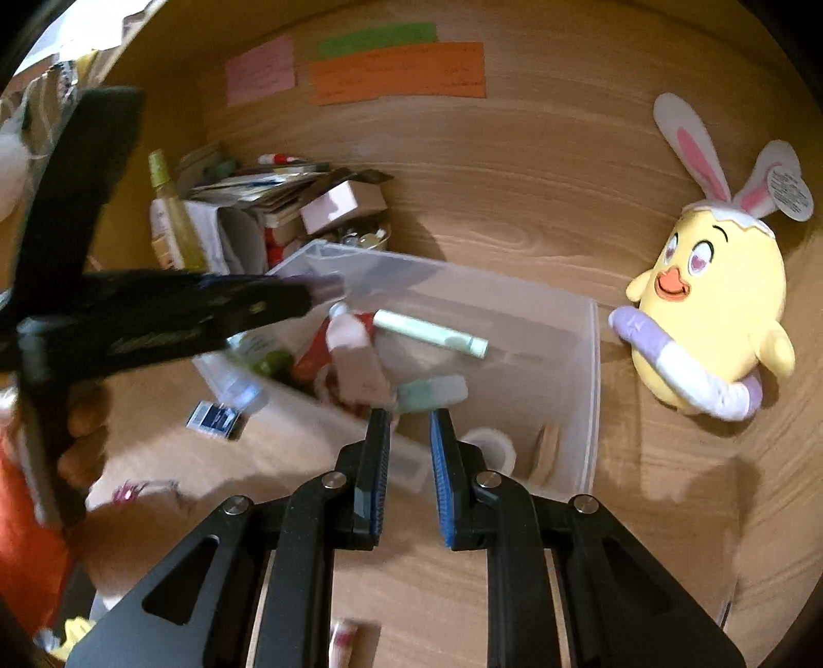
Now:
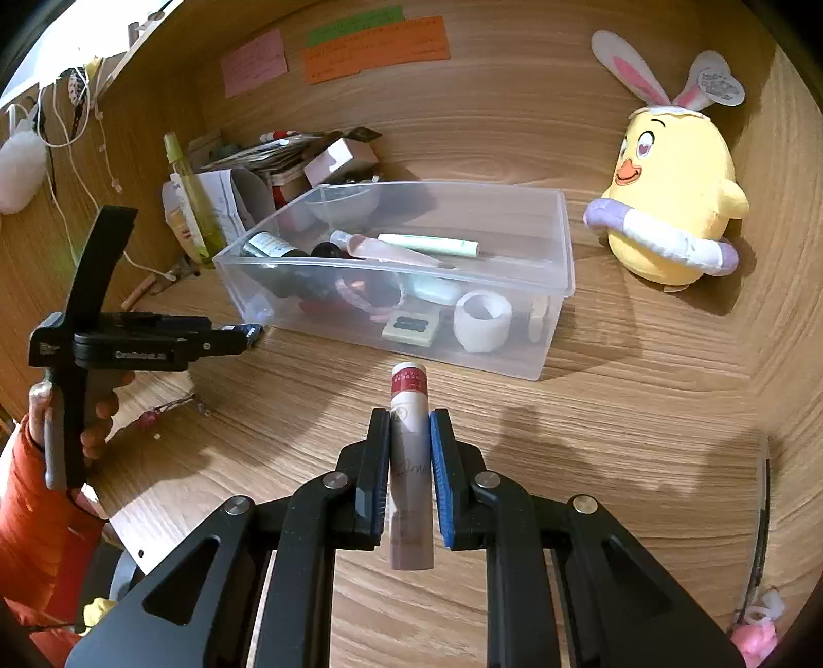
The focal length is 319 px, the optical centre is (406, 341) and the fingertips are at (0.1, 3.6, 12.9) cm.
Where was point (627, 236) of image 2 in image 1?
[657, 370]
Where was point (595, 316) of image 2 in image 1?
[601, 449]
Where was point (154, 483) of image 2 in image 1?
[136, 565]
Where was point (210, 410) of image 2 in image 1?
[189, 504]
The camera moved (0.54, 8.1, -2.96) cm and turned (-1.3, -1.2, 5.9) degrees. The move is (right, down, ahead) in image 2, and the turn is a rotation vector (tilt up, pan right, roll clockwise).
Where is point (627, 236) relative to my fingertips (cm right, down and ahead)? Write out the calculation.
Same point in image 1: (657, 370)
Lens distortion: too large to triangulate
Depth by eye ≈ 19.5 cm
Right of the camera ≈ 17.4 cm
Down from the camera ≈ -8.2 cm
Offset = (right, down, depth) − fingertips = (17.4, -8.2, 19.5) − (0.1, 3.6, 12.9) = (17.3, -11.8, 6.6) cm
Between the fingers? no
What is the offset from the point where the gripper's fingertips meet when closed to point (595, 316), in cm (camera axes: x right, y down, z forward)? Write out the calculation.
Same point in image 1: (601, 449)
Lens distortion: too large to triangulate
Depth by eye ≈ 22.4 cm
Right of the camera ≈ 15.3 cm
Down from the camera ≈ -2.0 cm
Offset = (right, down, depth) − fingertips = (15.3, -2.0, 22.4) − (0.1, 3.6, 12.9) = (15.2, -5.6, 9.5) cm
Between the fingers? no
